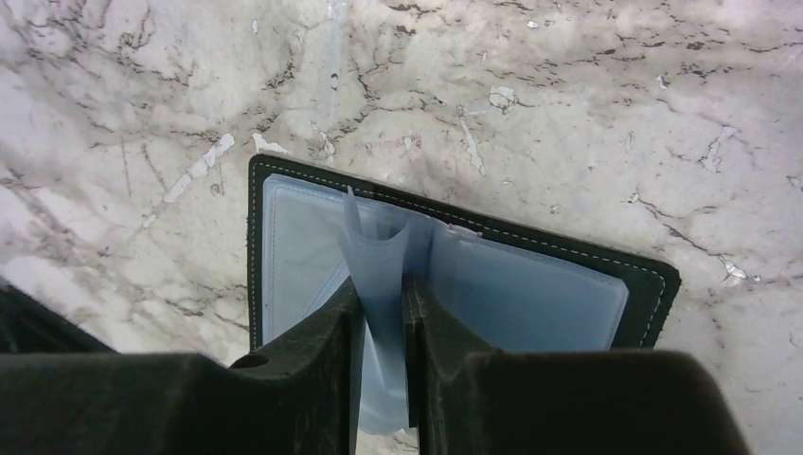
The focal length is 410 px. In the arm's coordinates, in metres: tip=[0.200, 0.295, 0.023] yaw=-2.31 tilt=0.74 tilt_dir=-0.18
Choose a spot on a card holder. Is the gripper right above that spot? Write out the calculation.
Card holder: at (547, 293)
Going straight down, the gripper lands at: (385, 280)
Error right in the picture ≈ 0.056 m
Error up in the picture ≈ 0.002 m
Picture right, in the arm's axes = (cos(yaw), sin(yaw)) = (cos(-2.31), sin(-2.31)) = (-0.674, -0.739)
Picture up, in the arm's axes = (-sin(yaw), cos(yaw)) = (0.739, -0.674)
Move = error right · picture right + error up · picture up = 0.056 · (-0.674, -0.739) + 0.002 · (0.739, -0.674) = (-0.036, -0.043) m
New position = tip + move = (0.200, 0.295) + (-0.036, -0.043) = (0.164, 0.252) m
Length of the move = √((-0.036)² + (-0.043)²) = 0.056 m
Lined up (within 0.02 m)? 0.056 ≥ 0.02, so no
